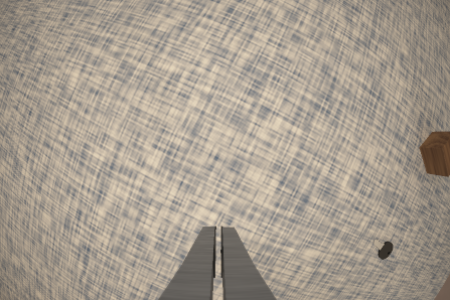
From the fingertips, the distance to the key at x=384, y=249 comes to 19.2cm.
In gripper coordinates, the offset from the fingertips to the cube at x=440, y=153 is 22.6cm to the right, 5.1cm up and 1.7cm forward.
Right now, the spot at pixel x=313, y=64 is 15.9cm from the gripper tips.
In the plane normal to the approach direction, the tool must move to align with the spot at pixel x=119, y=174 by 8.5cm to the left and 3.2cm up.
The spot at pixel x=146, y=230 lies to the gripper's left.
